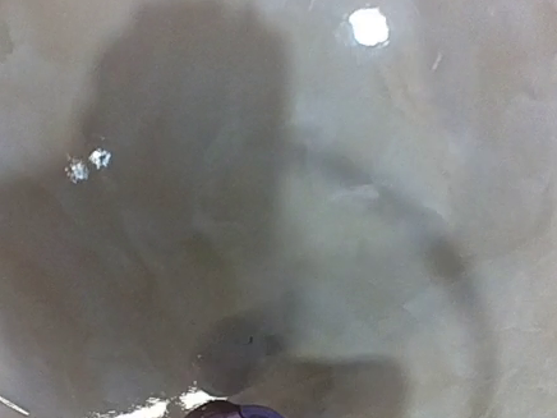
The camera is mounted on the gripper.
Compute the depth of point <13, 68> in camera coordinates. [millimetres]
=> Depth: 78 millimetres.
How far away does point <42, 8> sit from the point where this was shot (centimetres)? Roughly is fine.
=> About 7 centimetres from the camera.
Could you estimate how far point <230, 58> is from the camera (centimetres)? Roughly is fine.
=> Roughly 8 centimetres.
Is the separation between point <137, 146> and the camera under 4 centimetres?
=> no
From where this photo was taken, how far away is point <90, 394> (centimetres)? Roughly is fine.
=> Close to 10 centimetres.
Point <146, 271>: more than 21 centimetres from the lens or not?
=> no
